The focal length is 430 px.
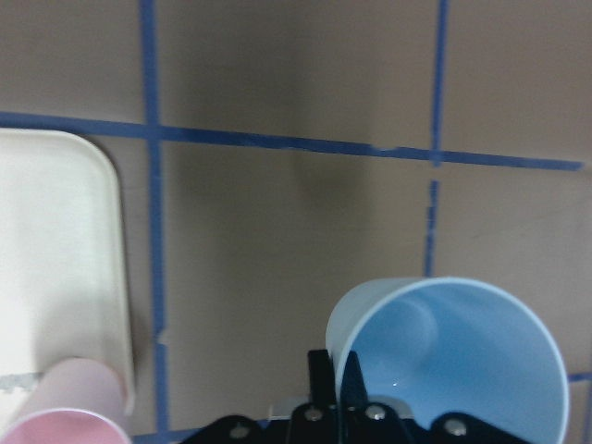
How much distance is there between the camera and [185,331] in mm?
341

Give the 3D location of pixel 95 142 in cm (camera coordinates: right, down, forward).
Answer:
(-14.1, -5.4, 29.6)

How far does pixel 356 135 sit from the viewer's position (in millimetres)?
360

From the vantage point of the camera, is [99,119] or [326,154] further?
[326,154]

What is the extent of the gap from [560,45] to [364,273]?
11.61 inches

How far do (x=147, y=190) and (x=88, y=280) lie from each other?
7.7 cm

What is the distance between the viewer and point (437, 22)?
1.205 feet

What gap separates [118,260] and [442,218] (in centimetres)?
28.4

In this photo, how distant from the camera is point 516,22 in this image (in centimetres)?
39.5

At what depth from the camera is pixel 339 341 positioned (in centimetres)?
15.6

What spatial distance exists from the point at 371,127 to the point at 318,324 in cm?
17.8

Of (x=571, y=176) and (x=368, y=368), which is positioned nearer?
(x=368, y=368)

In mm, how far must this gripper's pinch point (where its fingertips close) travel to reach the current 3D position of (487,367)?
71

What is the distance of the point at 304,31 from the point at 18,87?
0.203 metres

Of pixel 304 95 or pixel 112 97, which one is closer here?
pixel 112 97

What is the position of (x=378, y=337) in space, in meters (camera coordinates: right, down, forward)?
(0.041, 0.060, 0.221)

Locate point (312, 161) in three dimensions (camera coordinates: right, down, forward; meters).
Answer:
(0.010, -0.049, 0.351)

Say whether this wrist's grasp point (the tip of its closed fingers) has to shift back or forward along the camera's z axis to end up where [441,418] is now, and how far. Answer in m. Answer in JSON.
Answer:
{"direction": "back", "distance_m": 0.051}

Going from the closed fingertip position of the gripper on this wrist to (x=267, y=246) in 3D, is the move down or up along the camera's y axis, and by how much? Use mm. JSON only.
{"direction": "up", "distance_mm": 38}

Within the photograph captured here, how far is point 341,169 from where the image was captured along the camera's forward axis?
361 millimetres

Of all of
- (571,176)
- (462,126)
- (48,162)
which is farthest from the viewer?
(571,176)

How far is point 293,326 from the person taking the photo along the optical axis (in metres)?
0.372

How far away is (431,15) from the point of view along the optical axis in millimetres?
364

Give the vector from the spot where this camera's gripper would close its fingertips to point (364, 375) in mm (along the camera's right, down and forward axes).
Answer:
(22, 21, 61)

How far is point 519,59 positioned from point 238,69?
269 millimetres

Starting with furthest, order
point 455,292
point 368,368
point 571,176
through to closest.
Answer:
1. point 571,176
2. point 368,368
3. point 455,292

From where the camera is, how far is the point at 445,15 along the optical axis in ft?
1.208
